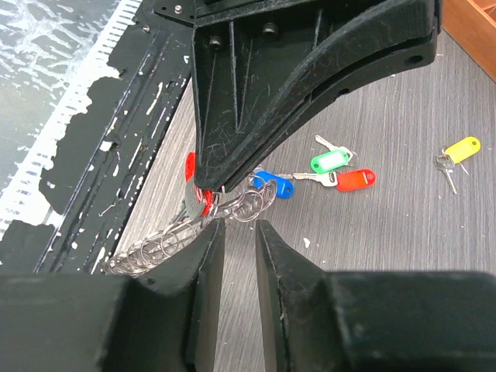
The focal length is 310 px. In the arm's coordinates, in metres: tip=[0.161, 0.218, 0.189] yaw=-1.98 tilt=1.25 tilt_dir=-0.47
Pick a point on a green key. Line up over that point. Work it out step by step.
Green key: at (328, 162)
Spot straight below the gripper: (213, 269)
Gap right in the picture ≈ 0.133 m
Gap up in the picture ≈ 0.126 m
Picture right, in the arm's axes = (cos(yaw), sin(yaw)) = (cos(-1.98), sin(-1.98)) = (-0.398, -0.917)
Picture up, in the arm's axes = (-sin(yaw), cos(yaw)) = (0.917, -0.398)
Move = gap right * picture right + gap up * picture up = 0.133 * (-0.398, -0.917) + 0.126 * (0.917, -0.398) = (0.063, -0.172) m
Goal = tip + move = (0.161, 0.218) + (0.063, -0.172) = (0.224, 0.046) m
Distance to move = sqrt(0.063^2 + (-0.172)^2) = 0.183 m
Lined up to begin with (within 0.02 m)? 0.183 >= 0.02, so no
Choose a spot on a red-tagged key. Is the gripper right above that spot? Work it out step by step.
Red-tagged key: at (360, 178)
Spot straight below the gripper: (213, 269)
Gap right in the picture ≈ 0.169 m
Gap up in the picture ≈ 0.106 m
Picture right, in the arm's axes = (cos(yaw), sin(yaw)) = (cos(-1.98), sin(-1.98)) = (-0.398, -0.917)
Picture up, in the arm's axes = (-sin(yaw), cos(yaw)) = (0.917, -0.398)
Move = gap right * picture right + gap up * picture up = 0.169 * (-0.398, -0.917) + 0.106 * (0.917, -0.398) = (0.030, -0.197) m
Goal = tip + move = (0.161, 0.218) + (0.030, -0.197) = (0.191, 0.021) m
Distance to move = sqrt(0.030^2 + (-0.197)^2) = 0.199 m
Lined up (within 0.02 m)? 0.199 >= 0.02, so no
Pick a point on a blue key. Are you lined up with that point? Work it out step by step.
Blue key: at (284, 186)
Spot straight below the gripper: (213, 269)
Gap right in the picture ≈ 0.077 m
Gap up in the picture ≈ 0.093 m
Picture right, in the arm's axes = (cos(yaw), sin(yaw)) = (cos(-1.98), sin(-1.98)) = (-0.398, -0.917)
Picture up, in the arm's axes = (-sin(yaw), cos(yaw)) = (0.917, -0.398)
Move = gap right * picture right + gap up * picture up = 0.077 * (-0.398, -0.917) + 0.093 * (0.917, -0.398) = (0.055, -0.108) m
Goal = tip + move = (0.161, 0.218) + (0.055, -0.108) = (0.216, 0.110) m
Distance to move = sqrt(0.055^2 + (-0.108)^2) = 0.121 m
Lined up (within 0.02 m)? 0.121 >= 0.02, so no
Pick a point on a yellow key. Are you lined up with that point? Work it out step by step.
Yellow key: at (463, 149)
Spot straight below the gripper: (213, 269)
Gap right in the picture ≈ 0.316 m
Gap up in the picture ≈ 0.153 m
Picture right, in the arm's axes = (cos(yaw), sin(yaw)) = (cos(-1.98), sin(-1.98)) = (-0.398, -0.917)
Picture up, in the arm's axes = (-sin(yaw), cos(yaw)) = (0.917, -0.398)
Move = gap right * picture right + gap up * picture up = 0.316 * (-0.398, -0.917) + 0.153 * (0.917, -0.398) = (0.015, -0.351) m
Goal = tip + move = (0.161, 0.218) + (0.015, -0.351) = (0.176, -0.133) m
Distance to move = sqrt(0.015^2 + (-0.351)^2) = 0.351 m
Lined up (within 0.02 m)? 0.351 >= 0.02, so no
